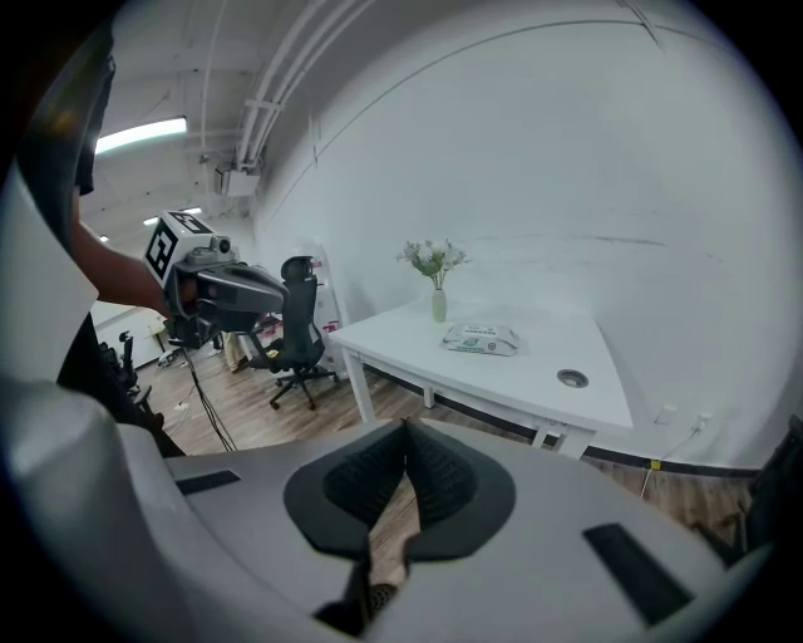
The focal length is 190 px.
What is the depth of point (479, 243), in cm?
89.9
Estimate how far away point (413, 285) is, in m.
1.28
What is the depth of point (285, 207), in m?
2.47
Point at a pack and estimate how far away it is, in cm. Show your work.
Location: (482, 338)
Endpoints: (443, 335), (518, 342)
Apparent span = sqrt((518 - 443)^2 + (342 - 335)^2) = 75 px
Actual span ≈ 21.2 cm
Depth = focal length * actual span / apparent span = 190 * 21.2 / 75 = 53.7 cm
